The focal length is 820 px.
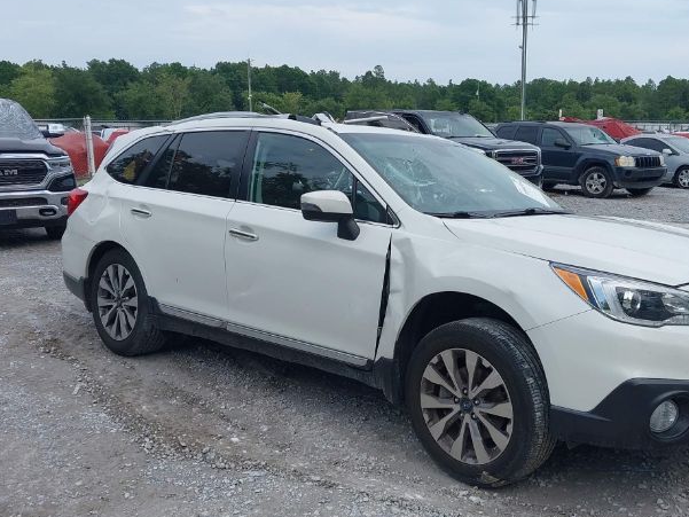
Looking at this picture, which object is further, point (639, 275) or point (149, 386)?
point (149, 386)

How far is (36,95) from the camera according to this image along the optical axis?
76.0 meters

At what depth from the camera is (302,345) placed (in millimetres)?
4626

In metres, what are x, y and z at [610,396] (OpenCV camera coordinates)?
(1.12, 0.58, 3.37)

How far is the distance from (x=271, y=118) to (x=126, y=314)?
1804 mm

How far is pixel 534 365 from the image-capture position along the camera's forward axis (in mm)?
3585

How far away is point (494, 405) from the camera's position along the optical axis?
3.70m

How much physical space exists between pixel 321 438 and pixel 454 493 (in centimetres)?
96

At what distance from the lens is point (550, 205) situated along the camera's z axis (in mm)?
5032

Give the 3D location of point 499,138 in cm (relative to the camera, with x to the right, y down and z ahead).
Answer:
(338, -262, 1784)

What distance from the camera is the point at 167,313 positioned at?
18.0 feet

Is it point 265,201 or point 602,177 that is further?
point 602,177

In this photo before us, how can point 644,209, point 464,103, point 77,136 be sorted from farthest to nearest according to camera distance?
point 464,103 > point 77,136 > point 644,209

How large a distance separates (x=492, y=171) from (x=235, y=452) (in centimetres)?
236

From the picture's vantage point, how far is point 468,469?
3.82 meters

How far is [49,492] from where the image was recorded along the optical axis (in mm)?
3951

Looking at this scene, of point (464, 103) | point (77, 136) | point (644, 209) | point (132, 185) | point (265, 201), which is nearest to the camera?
point (265, 201)

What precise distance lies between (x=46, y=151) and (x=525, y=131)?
11466 mm

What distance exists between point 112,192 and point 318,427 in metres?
2.50

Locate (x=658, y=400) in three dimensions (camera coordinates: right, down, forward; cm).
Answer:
(131, 59, 333)

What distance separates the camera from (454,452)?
12.7ft

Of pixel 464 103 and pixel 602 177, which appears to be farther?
pixel 464 103

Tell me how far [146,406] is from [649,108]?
78853mm
